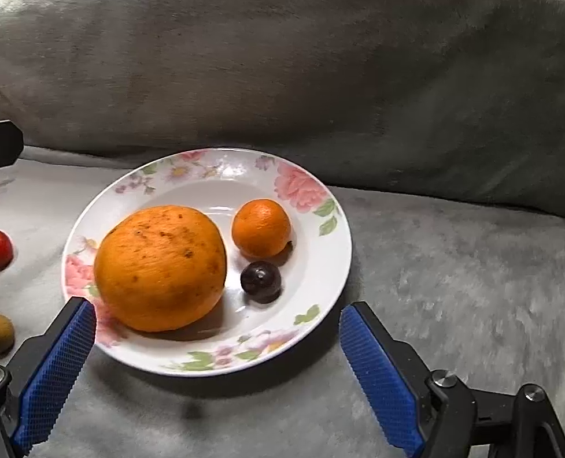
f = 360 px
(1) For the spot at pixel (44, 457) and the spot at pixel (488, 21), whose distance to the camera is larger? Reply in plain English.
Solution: The more distant is the spot at pixel (488, 21).
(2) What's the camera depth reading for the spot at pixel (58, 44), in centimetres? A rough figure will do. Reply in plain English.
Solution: The spot at pixel (58, 44) sits about 22 centimetres away.
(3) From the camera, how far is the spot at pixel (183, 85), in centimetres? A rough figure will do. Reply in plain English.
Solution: Estimated at 24 centimetres.
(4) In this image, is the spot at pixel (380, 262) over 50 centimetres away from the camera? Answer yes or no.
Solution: no
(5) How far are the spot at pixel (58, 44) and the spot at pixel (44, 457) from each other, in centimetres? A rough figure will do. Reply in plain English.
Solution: Best guess: 30 centimetres.
